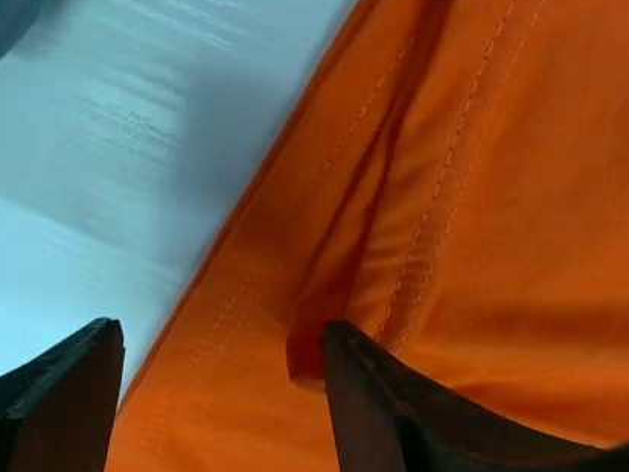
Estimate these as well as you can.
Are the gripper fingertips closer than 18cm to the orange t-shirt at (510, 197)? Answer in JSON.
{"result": true}
